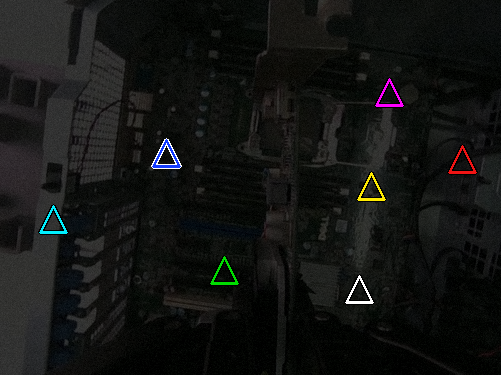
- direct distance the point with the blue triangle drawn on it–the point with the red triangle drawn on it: 28.0 cm
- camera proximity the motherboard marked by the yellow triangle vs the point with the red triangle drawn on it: the point with the red triangle drawn on it
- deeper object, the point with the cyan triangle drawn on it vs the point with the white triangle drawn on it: the point with the white triangle drawn on it
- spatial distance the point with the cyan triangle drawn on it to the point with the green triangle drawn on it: 19.2 cm
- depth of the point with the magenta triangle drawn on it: 35.7 cm
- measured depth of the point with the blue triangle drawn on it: 36.8 cm
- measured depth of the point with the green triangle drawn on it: 37.5 cm
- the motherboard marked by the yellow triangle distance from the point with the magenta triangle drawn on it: 9.8 cm
